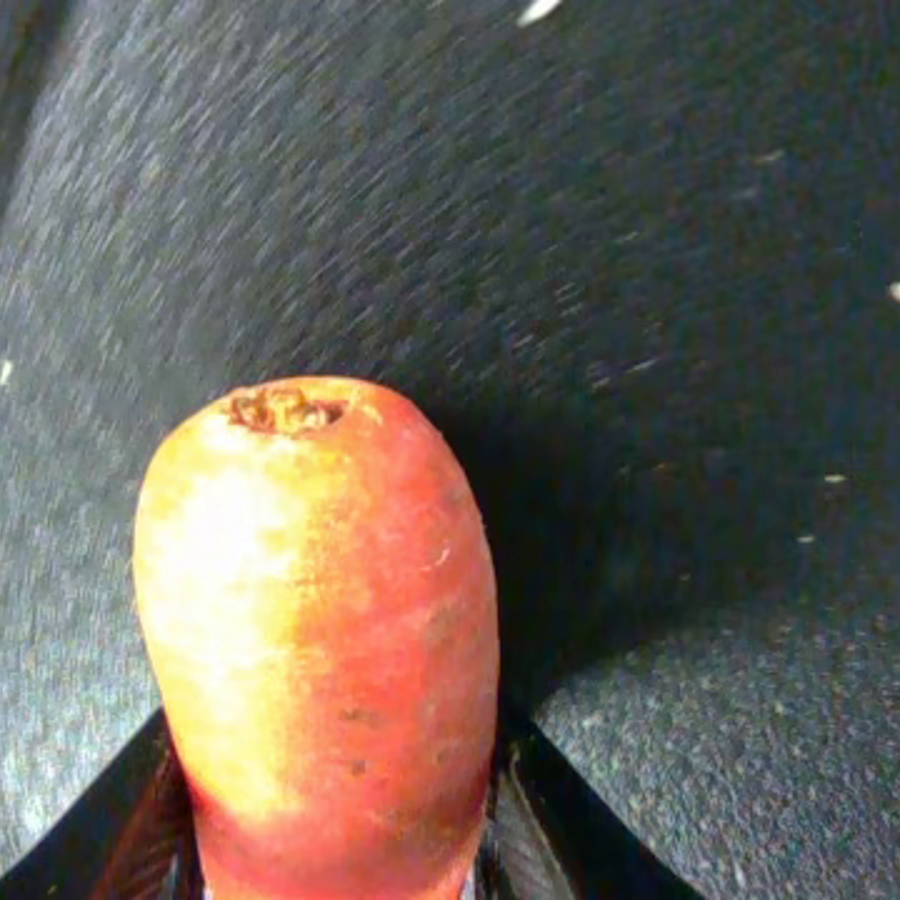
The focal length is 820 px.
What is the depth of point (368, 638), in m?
0.070
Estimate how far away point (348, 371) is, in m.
0.089
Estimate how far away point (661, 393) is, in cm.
8.7
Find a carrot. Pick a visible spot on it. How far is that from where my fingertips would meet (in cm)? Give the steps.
Where the fingertips would meet: pixel (338, 739), depth ~ 9.5 cm
Carrot: pixel (313, 573), depth ~ 6.9 cm
Ahead = object depth - fingertip depth = 6.9 - 9.5 = -2.6 cm
Right of the fingertips ~ -0.2 cm
Down from the fingertips ~ -2.3 cm
Straight-line distance = sqrt(ahead**2 + right**2 + down**2) = sqrt((-2.6)**2 + (-0.2)**2 + (-2.3)**2) = 3.5 cm
